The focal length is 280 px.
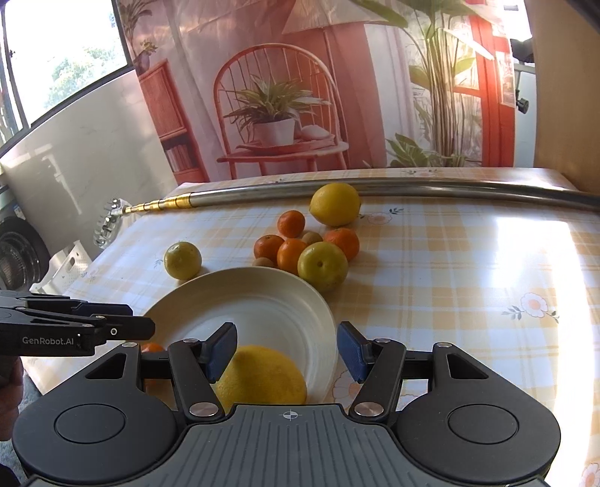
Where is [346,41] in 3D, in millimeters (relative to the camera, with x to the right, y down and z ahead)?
(151, -562, 540)

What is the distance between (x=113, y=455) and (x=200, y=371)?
1.54 inches

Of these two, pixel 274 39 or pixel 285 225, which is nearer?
pixel 285 225

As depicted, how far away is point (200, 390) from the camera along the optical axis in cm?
6.5

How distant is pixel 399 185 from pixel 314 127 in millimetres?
488

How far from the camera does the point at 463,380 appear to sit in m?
0.061

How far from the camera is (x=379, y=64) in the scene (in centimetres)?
55.3

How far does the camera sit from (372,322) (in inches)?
8.73

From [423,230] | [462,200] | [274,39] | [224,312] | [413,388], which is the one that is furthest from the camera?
[274,39]

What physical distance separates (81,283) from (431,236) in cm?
55.1

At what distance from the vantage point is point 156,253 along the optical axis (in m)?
0.412

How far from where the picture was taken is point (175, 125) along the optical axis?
2.930ft

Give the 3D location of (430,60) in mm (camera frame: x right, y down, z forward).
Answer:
(350, -494, 486)

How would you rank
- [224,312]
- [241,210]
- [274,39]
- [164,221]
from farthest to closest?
[274,39] → [164,221] → [241,210] → [224,312]

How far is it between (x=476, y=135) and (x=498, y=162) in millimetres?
98

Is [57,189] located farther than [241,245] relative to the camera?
Yes

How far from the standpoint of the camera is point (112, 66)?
989 mm

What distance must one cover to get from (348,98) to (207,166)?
1.862 ft

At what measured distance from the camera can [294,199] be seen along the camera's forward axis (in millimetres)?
434

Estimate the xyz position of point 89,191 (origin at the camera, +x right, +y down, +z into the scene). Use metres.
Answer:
(-0.996, -0.351, 1.122)

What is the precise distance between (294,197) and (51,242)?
1449mm

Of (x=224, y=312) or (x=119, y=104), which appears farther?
(x=119, y=104)

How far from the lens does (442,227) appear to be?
0.962 ft
